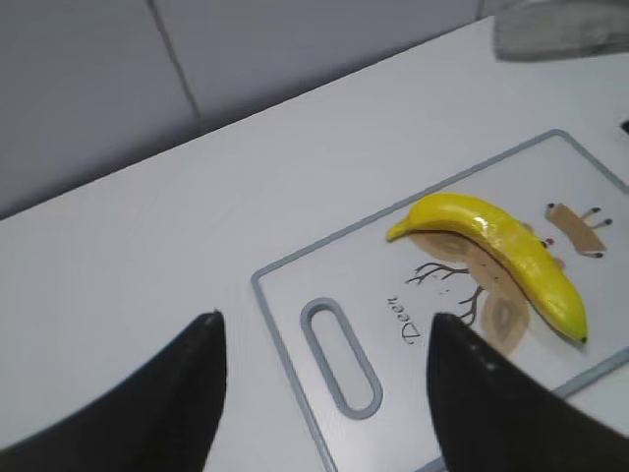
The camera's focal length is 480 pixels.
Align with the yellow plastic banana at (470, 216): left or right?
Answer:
right
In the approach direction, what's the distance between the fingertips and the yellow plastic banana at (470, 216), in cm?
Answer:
31.3
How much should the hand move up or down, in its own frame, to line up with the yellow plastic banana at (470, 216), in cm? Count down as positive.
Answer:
7.7
